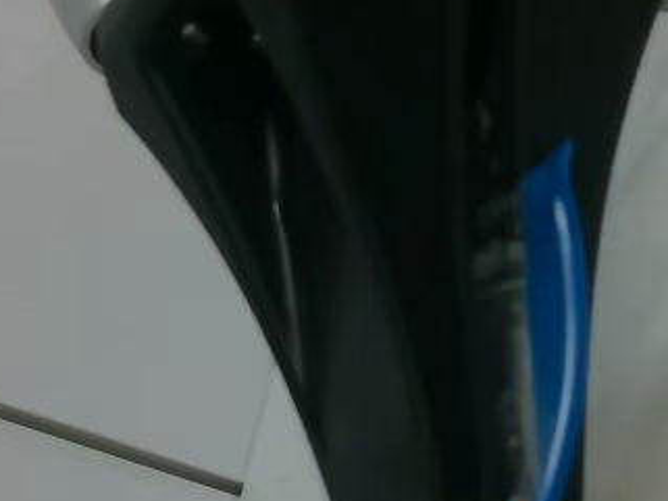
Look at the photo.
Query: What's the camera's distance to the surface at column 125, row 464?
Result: around 23.4 inches
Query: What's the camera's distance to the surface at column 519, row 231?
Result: around 4.3 inches
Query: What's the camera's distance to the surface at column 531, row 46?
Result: around 4.3 inches
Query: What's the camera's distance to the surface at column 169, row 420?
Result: around 24.0 inches
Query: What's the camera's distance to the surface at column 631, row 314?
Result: around 11.9 inches
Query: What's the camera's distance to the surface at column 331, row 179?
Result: around 4.2 inches
